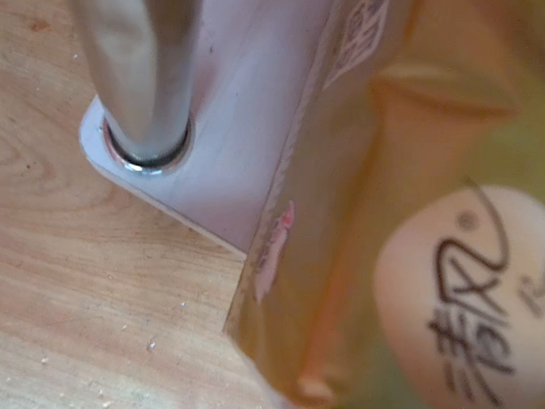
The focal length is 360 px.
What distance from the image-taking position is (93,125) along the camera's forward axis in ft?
0.361

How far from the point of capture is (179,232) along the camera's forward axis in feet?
0.587

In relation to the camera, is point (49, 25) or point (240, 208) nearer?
point (240, 208)

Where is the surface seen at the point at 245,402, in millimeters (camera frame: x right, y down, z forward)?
(-14, 95, 178)

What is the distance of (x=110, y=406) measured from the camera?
157mm

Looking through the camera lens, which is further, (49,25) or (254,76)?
(49,25)

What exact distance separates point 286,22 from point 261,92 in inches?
1.05

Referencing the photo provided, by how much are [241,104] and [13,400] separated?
0.161 metres

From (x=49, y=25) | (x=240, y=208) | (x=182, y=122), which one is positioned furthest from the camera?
(x=49, y=25)

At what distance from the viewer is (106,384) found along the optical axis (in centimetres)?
15.7

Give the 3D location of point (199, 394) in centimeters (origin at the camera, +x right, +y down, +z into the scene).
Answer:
(-3.7, 8.9, 17.1)

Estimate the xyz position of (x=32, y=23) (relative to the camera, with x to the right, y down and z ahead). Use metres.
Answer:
(-0.122, -0.087, 0.169)

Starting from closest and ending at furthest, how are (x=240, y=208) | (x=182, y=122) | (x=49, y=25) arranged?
(x=182, y=122)
(x=240, y=208)
(x=49, y=25)

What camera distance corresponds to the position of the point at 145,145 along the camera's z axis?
0.327 ft

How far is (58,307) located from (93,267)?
0.079 feet

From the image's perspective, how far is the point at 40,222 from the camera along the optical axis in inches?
6.19

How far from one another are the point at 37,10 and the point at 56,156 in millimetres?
72

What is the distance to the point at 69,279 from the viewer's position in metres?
0.158

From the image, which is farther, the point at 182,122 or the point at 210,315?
the point at 210,315

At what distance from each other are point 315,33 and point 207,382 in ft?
0.502

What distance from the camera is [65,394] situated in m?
0.151

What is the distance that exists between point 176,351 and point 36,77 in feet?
0.483

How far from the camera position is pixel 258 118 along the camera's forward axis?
131 mm
